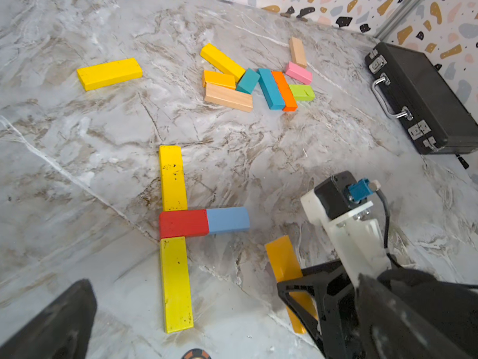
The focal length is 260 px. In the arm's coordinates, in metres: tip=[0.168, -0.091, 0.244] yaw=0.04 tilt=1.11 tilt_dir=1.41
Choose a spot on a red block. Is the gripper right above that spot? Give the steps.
Red block: at (178, 222)
Where the gripper would land: (141, 320)
Error right in the image ≈ 0.027 m
Error up in the image ≈ 0.094 m
Image right, in the arm's axes = (cos(yaw), sin(yaw)) = (cos(0.04), sin(0.04)) = (0.999, 0.040)
Image up, in the arm's axes = (-sin(yaw), cos(yaw)) = (-0.040, 0.999)
Move = error right × image right + error up × image up = 0.027 × (0.999, 0.040) + 0.094 × (-0.040, 0.999) = (0.023, 0.095) m
Goal = tip + move = (0.168, -0.091) + (0.023, 0.095) = (0.191, 0.004) m
Distance to move = √(0.023² + 0.095²) = 0.098 m
Lined up (within 0.02 m)? 0.098 ≥ 0.02, so no
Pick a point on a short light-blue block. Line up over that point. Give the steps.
Short light-blue block: at (230, 219)
Where the gripper would land: (141, 320)
Error right in the image ≈ 0.095 m
Error up in the image ≈ 0.106 m
Image right, in the arm's axes = (cos(yaw), sin(yaw)) = (cos(0.04), sin(0.04)) = (0.999, 0.040)
Image up, in the arm's axes = (-sin(yaw), cos(yaw)) = (-0.040, 0.999)
Move = error right × image right + error up × image up = 0.095 × (0.999, 0.040) + 0.106 × (-0.040, 0.999) = (0.091, 0.110) m
Goal = tip + move = (0.168, -0.091) + (0.091, 0.110) = (0.259, 0.019) m
Distance to move = √(0.091² + 0.110²) = 0.143 m
Lined up before moving (within 0.02 m)? 0.143 ≥ 0.02, so no
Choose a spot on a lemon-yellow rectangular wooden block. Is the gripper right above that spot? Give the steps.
Lemon-yellow rectangular wooden block: at (102, 75)
Where the gripper would land: (141, 320)
Error right in the image ≈ -0.108 m
Error up in the image ≈ 0.288 m
Image right, in the arm's axes = (cos(yaw), sin(yaw)) = (cos(0.04), sin(0.04)) = (0.999, 0.040)
Image up, in the arm's axes = (-sin(yaw), cos(yaw)) = (-0.040, 0.999)
Move = error right × image right + error up × image up = -0.108 × (0.999, 0.040) + 0.288 × (-0.040, 0.999) = (-0.119, 0.283) m
Goal = tip + move = (0.168, -0.091) + (-0.119, 0.283) = (0.049, 0.192) m
Distance to move = √((-0.119)² + 0.283²) = 0.307 m
Lined up (within 0.02 m)? 0.307 ≥ 0.02, so no
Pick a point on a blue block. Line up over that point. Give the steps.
Blue block: at (246, 85)
Where the gripper would land: (141, 320)
Error right in the image ≈ 0.130 m
Error up in the image ≈ 0.349 m
Image right, in the arm's axes = (cos(yaw), sin(yaw)) = (cos(0.04), sin(0.04)) = (0.999, 0.040)
Image up, in the arm's axes = (-sin(yaw), cos(yaw)) = (-0.040, 0.999)
Move = error right × image right + error up × image up = 0.130 × (0.999, 0.040) + 0.349 × (-0.040, 0.999) = (0.116, 0.354) m
Goal = tip + move = (0.168, -0.091) + (0.116, 0.354) = (0.284, 0.263) m
Distance to move = √(0.116² + 0.354²) = 0.373 m
Lined up before moving (within 0.02 m)? 0.373 ≥ 0.02, so no
